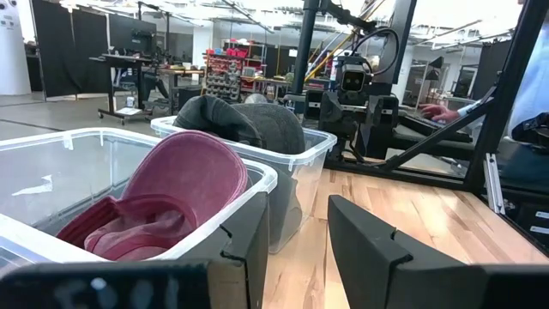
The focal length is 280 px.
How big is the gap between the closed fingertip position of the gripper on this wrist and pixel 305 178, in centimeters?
30.1

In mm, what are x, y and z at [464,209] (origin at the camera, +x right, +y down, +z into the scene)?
(422, 120, 619)

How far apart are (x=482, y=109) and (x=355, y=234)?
796mm

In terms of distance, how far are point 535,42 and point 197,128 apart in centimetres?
76.3

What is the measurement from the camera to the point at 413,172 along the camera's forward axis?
2.583 ft

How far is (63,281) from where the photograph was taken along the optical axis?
0.036 metres

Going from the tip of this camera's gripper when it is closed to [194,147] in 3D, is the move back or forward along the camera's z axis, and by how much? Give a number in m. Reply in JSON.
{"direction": "forward", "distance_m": 0.207}

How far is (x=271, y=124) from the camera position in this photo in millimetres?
478

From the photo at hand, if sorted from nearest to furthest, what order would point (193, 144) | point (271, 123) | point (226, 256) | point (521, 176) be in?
point (226, 256)
point (193, 144)
point (271, 123)
point (521, 176)

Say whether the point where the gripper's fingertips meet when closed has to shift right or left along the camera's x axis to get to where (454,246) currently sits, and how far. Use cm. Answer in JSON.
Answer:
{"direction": "right", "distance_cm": 29.1}

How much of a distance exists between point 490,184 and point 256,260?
2.662 ft

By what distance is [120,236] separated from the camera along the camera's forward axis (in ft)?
0.987

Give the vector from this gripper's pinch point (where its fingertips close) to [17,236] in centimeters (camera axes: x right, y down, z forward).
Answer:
(-16.4, 2.8, 5.4)

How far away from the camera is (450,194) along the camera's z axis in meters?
0.701

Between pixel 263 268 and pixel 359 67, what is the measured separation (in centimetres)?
56.5

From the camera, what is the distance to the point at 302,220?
45.8cm

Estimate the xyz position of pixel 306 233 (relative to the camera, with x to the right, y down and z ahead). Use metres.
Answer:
(0.048, 0.125, 0.451)

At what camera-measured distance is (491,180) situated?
683 millimetres

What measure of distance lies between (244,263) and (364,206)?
1.825 feet

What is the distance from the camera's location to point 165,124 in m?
0.468

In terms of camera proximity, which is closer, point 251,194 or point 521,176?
point 251,194

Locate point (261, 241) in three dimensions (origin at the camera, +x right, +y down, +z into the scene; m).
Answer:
(-0.005, 0.025, 0.082)

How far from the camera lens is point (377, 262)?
0.067 meters

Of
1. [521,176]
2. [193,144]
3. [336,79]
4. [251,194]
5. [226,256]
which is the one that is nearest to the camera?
[226,256]

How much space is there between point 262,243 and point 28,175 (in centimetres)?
36.4

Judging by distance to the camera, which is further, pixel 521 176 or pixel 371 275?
pixel 521 176

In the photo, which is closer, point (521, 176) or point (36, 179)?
point (36, 179)
